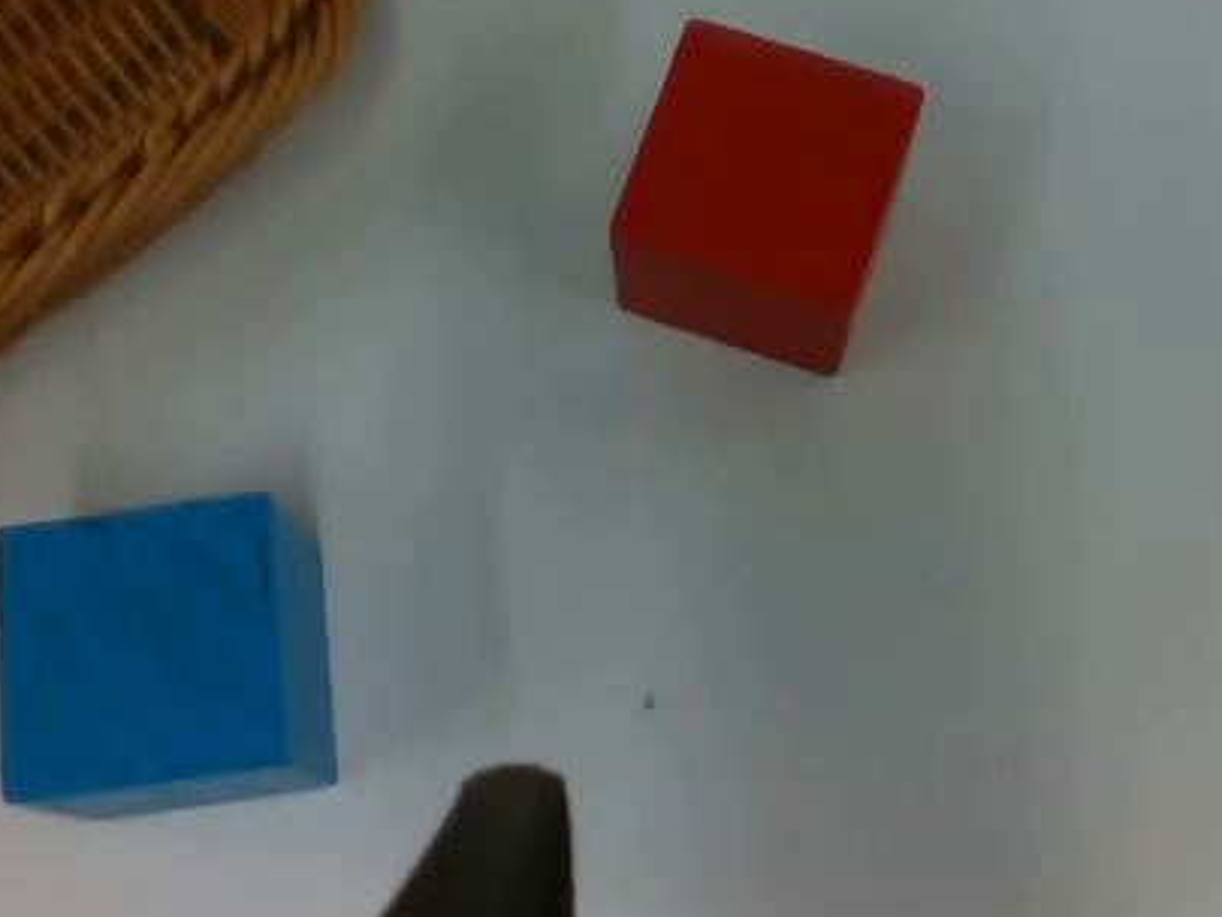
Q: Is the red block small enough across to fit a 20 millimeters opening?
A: no
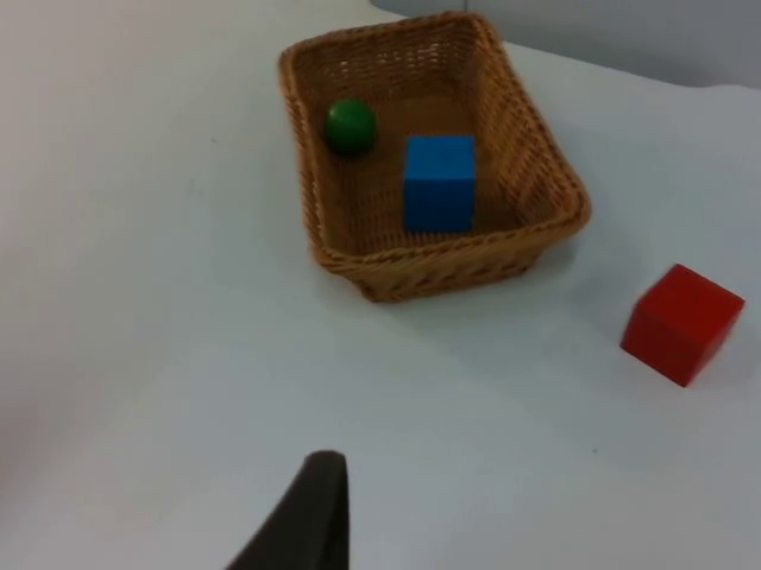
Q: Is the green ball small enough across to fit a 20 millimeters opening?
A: no
